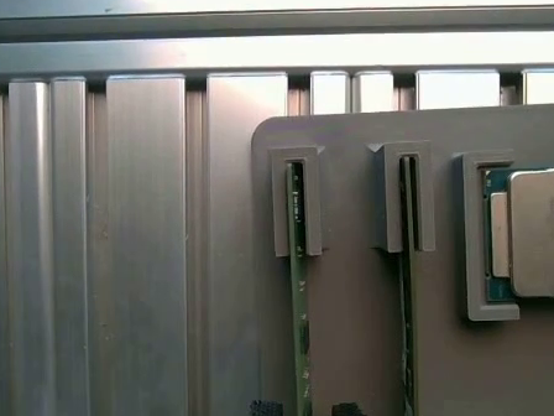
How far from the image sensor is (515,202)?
16.1 centimetres

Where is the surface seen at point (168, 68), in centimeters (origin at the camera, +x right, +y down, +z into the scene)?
(-4.2, -5.4, 19.2)

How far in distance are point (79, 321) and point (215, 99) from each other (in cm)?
10.3

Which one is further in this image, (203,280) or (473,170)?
(203,280)

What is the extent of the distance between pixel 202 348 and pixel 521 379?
4.71 inches

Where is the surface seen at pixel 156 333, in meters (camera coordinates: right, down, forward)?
(-0.047, 0.049, 0.190)

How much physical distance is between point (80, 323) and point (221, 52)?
120 millimetres

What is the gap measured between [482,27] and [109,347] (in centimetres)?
19.1

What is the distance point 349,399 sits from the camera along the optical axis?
0.579ft

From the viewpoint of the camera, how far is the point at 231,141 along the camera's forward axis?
189mm

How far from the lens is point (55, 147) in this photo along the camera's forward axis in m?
0.20

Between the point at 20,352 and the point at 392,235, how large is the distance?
0.505ft

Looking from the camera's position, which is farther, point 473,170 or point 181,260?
point 181,260

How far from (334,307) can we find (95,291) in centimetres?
9.4

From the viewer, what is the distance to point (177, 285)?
190 millimetres

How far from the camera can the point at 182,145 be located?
19.2 centimetres

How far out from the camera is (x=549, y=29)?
0.18 metres

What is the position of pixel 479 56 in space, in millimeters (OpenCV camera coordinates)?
(77, -57, 185)

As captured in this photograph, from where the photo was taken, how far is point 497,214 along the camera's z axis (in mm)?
163

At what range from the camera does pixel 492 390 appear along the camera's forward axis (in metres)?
0.17
